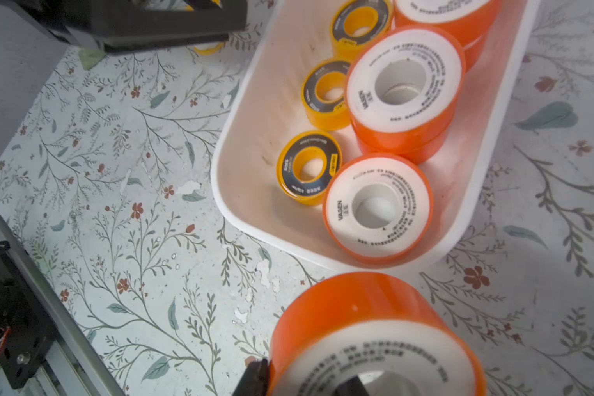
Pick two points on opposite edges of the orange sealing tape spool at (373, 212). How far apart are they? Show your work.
True size ≈ 7.1 cm
Edge pixels: (343, 249), (413, 164)
Size in pixels = sqrt((413 - 343)^2 + (249 - 164)^2) = 110 px
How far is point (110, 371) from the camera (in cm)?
26.0
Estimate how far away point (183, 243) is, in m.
0.265
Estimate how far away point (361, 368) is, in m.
0.080
